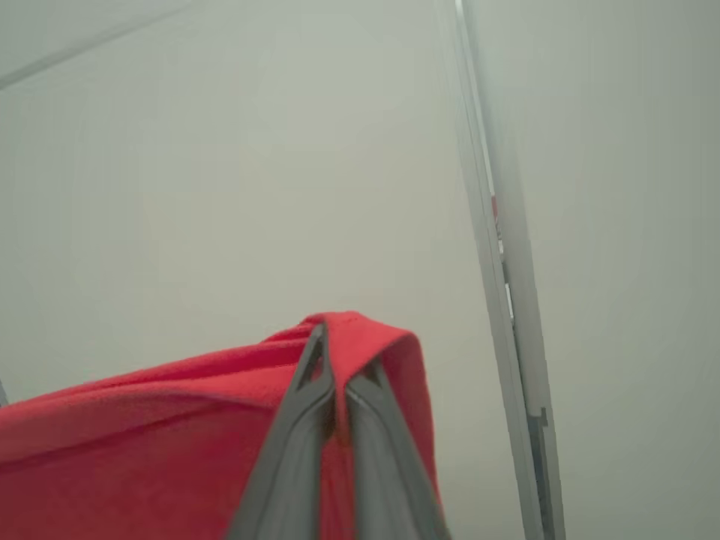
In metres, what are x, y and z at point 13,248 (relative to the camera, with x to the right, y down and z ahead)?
(-0.655, -0.043, 0.650)

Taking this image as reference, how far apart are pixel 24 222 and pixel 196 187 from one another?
0.360 metres

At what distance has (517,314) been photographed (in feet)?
1.833

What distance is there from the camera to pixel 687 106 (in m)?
0.497

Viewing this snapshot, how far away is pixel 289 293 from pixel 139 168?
1.088 feet

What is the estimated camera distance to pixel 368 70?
553 mm

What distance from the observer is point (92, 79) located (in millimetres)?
591

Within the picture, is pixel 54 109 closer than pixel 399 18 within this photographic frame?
No

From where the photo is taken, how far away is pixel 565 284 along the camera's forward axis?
54.6cm

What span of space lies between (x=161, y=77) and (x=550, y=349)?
733mm

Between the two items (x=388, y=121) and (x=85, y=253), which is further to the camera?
(x=85, y=253)

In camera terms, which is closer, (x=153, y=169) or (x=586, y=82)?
(x=586, y=82)

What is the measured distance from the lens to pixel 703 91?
492 mm

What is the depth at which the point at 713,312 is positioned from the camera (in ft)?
1.683

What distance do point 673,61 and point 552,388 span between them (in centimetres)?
45.7

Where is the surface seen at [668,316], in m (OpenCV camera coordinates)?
(0.425, 0.065, 0.524)

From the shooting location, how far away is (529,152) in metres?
0.536

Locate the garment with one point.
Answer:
[117, 458]
